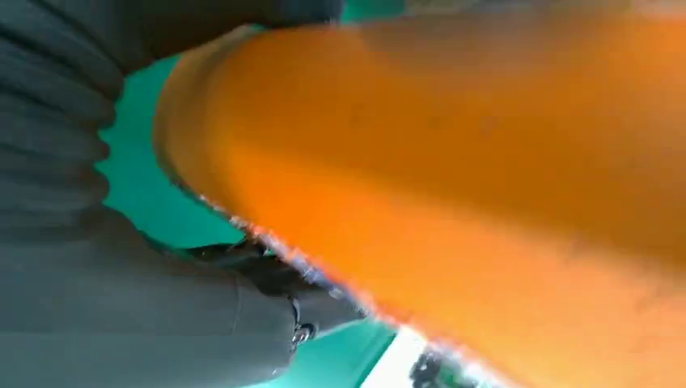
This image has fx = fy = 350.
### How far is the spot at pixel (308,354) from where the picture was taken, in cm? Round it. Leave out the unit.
53

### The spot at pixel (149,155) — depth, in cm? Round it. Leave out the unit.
24

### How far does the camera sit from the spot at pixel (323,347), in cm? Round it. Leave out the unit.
56

